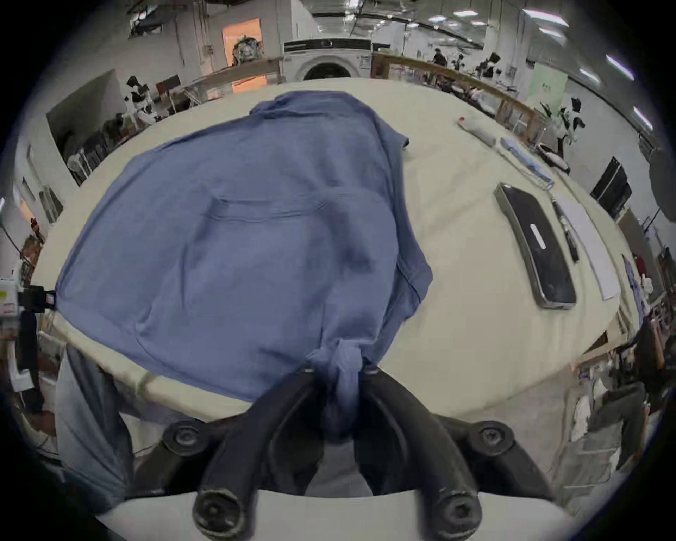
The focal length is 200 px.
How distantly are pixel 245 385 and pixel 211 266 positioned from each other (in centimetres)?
11.3

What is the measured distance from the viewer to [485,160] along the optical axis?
0.24 metres

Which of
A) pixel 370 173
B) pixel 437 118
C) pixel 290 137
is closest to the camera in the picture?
pixel 370 173

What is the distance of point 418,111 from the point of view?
350 mm

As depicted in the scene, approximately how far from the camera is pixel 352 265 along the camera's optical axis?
0.513 feet

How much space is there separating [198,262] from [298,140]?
0.22 m

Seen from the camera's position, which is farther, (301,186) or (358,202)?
(301,186)

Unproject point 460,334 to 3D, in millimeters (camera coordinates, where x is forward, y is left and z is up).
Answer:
(118, -85, -44)

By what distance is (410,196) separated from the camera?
0.18 metres

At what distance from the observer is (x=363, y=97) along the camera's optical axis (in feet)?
1.30

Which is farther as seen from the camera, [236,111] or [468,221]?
[236,111]

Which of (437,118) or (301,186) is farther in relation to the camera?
(437,118)

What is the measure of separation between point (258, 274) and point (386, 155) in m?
0.20

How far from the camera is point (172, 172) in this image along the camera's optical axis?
0.24 m

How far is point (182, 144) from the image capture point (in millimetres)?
297

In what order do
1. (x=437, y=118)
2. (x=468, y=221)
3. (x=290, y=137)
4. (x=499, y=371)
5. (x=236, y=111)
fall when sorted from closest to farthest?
1. (x=499, y=371)
2. (x=468, y=221)
3. (x=290, y=137)
4. (x=437, y=118)
5. (x=236, y=111)

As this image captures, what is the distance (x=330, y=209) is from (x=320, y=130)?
0.20 m

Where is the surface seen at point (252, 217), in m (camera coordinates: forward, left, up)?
(0.179, 0.083, 0.052)

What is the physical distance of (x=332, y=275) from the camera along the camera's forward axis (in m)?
0.19

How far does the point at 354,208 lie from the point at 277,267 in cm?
9.2

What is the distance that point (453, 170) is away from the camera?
0.697 ft

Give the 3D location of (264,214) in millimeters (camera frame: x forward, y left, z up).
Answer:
(179, 71, 54)

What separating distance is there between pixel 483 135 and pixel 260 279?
1.590ft
